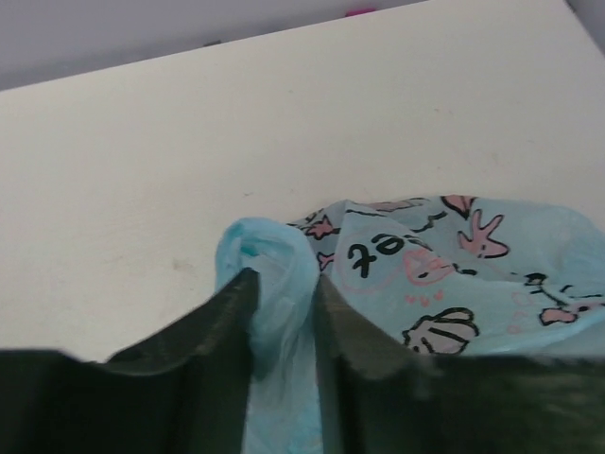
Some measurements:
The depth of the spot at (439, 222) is thirty-seven centimetres.
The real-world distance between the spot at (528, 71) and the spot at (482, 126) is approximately twelve centimetres.
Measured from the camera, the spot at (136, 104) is forty-seven centimetres away.
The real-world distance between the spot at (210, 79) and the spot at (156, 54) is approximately eight centimetres.
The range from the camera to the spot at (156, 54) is fifty centimetres.
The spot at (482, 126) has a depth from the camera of fifty-one centimetres.
